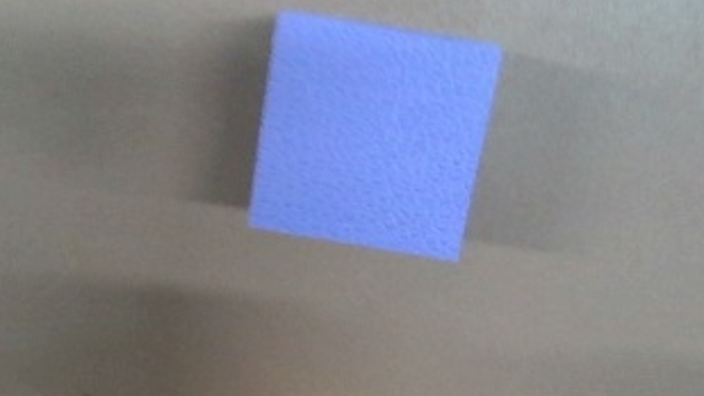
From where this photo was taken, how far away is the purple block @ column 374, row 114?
Approx. 0.238 metres
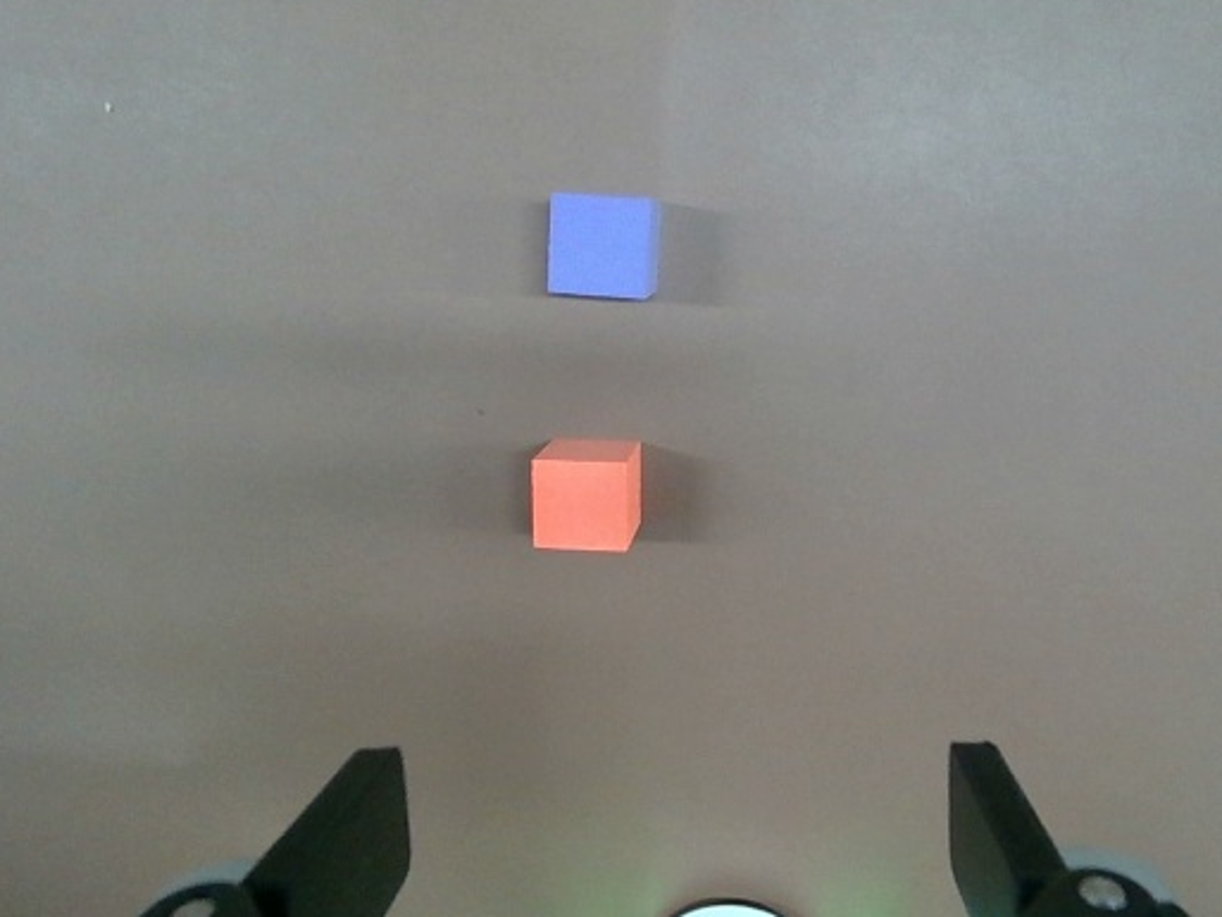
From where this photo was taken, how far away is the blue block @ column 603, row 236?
Approx. 0.558 metres
